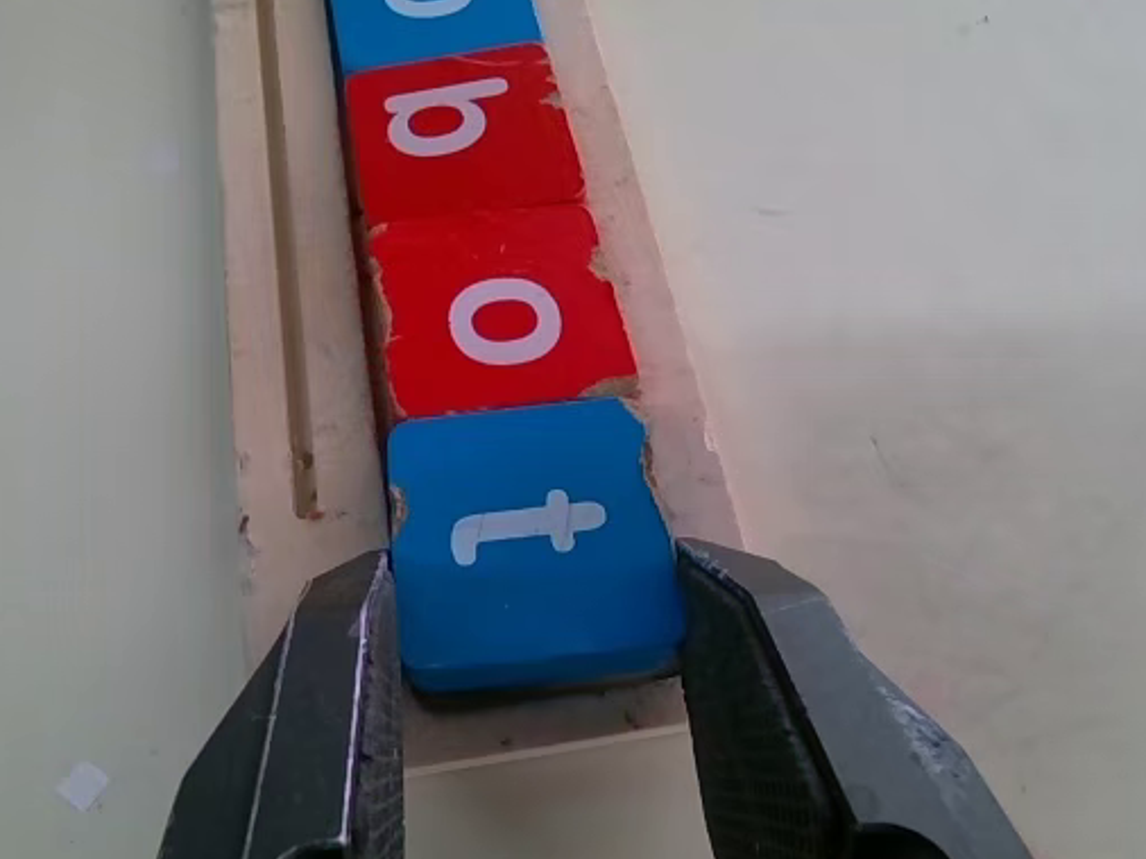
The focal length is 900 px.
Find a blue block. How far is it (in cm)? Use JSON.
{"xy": [531, 545], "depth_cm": 9.8}
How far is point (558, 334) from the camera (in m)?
0.111
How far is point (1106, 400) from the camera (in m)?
0.120
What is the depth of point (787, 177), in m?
0.135
